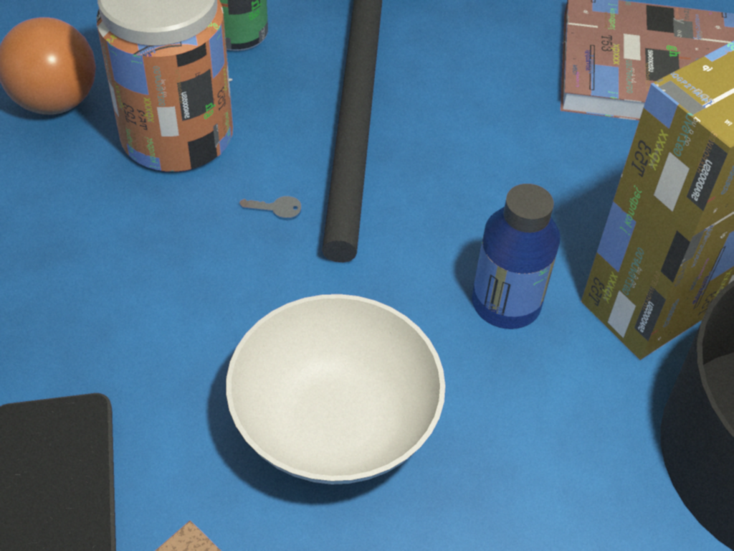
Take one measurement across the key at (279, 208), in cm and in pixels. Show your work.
Actual size ≈ 4.3 cm
Opposite edges: (242, 208), (300, 208)
Apparent size = 300 - 242 = 58 px
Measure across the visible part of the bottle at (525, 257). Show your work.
Actual size ≈ 4.8 cm
Opposite edges: (481, 248), (553, 263)
Apparent size = sqrt((553 - 481)^2 + (263 - 248)^2) = 74 px
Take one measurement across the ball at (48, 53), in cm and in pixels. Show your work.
Actual size ≈ 7.3 cm
Opposite edges: (48, 17), (48, 114)
Apparent size = 114 - 17 = 97 px
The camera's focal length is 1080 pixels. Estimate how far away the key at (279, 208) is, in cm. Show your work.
Depth = focal length * actual size / apparent size = 1080 * 4.3 / 58 = 80.1 cm
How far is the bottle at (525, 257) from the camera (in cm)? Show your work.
Depth = focal length * actual size / apparent size = 1080 * 4.8 / 74 = 70.1 cm
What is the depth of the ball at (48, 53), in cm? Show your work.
Depth = focal length * actual size / apparent size = 1080 * 7.3 / 97 = 81.3 cm
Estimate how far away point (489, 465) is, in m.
0.683
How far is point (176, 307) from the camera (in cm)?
74.9
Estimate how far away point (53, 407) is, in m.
0.688
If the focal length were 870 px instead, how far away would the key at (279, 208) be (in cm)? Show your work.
Depth = focal length * actual size / apparent size = 870 * 4.3 / 58 = 64.5 cm
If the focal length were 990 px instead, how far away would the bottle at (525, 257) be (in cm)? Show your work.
Depth = focal length * actual size / apparent size = 990 * 4.8 / 74 = 64.2 cm
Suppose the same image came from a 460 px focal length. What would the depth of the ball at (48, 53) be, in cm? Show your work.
Depth = focal length * actual size / apparent size = 460 * 7.3 / 97 = 34.6 cm
